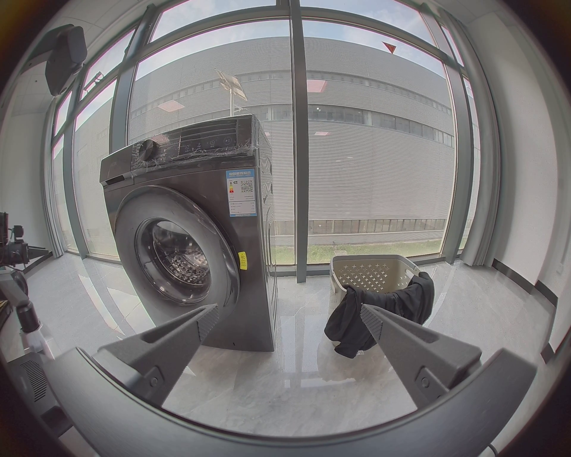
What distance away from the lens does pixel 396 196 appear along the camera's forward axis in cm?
99.1

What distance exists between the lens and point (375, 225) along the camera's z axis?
1.06 metres

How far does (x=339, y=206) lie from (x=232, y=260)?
0.86m

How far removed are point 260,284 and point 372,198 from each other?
3.184ft

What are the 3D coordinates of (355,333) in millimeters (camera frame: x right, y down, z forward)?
(230, 345, 425)

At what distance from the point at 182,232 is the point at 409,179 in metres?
1.41

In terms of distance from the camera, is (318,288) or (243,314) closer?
(243,314)

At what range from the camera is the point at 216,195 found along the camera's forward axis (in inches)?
13.41

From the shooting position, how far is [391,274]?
0.66m

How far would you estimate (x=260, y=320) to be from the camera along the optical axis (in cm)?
47.4

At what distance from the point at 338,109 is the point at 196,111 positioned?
937mm

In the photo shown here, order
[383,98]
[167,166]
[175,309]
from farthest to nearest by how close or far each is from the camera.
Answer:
[383,98] > [175,309] > [167,166]

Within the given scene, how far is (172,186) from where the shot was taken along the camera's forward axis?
1.083 ft

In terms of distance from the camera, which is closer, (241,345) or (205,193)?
(205,193)

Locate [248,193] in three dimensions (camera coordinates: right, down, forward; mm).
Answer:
(-85, -81, 341)

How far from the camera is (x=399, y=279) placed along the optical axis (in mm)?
614

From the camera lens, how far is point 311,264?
1.16 metres

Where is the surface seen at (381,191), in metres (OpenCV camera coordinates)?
(0.686, -0.267, 0.981)

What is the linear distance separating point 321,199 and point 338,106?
2.064ft

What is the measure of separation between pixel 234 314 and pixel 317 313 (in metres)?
0.49

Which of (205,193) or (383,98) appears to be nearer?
(205,193)

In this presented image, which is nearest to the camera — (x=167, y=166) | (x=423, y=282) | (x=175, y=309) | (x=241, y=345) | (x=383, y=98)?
(x=167, y=166)

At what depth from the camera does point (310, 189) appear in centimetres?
98.3
